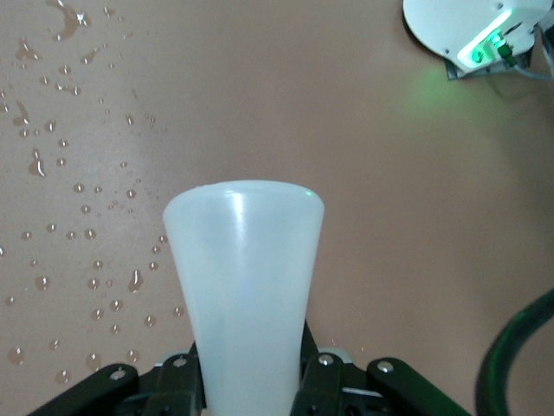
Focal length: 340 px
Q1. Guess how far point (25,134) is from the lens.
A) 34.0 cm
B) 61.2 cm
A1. A)

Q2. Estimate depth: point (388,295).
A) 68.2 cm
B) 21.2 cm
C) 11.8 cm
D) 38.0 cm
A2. D)

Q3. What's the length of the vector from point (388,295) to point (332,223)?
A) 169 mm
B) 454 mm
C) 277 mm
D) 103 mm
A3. D)

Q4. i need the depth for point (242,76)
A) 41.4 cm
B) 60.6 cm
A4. A)

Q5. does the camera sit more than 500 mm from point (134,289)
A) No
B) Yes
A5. A)

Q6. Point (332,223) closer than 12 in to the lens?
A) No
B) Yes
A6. A)

